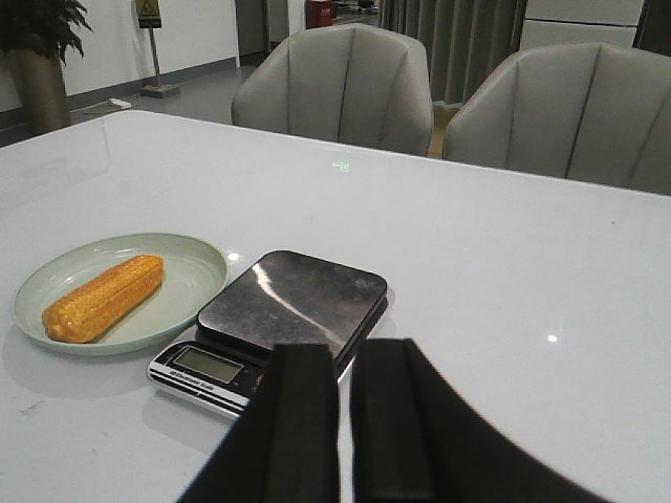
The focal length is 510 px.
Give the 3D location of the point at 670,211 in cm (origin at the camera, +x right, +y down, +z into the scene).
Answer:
(46.9, -3.9, 72.3)

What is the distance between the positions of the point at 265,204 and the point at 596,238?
0.43 m

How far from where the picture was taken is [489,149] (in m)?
1.09

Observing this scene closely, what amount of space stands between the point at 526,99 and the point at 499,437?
1.11 meters

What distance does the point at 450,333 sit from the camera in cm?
48.4

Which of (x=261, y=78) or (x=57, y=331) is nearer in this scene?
(x=57, y=331)

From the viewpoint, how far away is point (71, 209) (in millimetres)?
719

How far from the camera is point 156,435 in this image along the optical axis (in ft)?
1.25

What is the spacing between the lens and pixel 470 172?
84.7 cm

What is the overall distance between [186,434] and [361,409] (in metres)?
0.33

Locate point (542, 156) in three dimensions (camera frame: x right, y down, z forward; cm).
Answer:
(44.2, -17.4, 109.0)

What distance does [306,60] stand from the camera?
1244 mm

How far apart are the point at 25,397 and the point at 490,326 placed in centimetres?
40.5

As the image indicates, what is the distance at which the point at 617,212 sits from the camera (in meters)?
0.72

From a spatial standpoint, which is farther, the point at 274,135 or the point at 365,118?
the point at 365,118

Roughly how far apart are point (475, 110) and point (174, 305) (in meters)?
0.79

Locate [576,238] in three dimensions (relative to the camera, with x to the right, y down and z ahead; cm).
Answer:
(30.5, -0.1, 65.0)

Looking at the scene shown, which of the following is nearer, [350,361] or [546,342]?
[350,361]

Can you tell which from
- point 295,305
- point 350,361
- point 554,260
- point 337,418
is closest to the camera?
point 337,418

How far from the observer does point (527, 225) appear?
681mm

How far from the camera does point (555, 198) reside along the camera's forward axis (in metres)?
0.76

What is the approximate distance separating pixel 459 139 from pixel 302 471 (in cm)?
105.5

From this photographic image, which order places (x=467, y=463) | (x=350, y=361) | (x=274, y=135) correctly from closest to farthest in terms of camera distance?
(x=467, y=463) < (x=350, y=361) < (x=274, y=135)
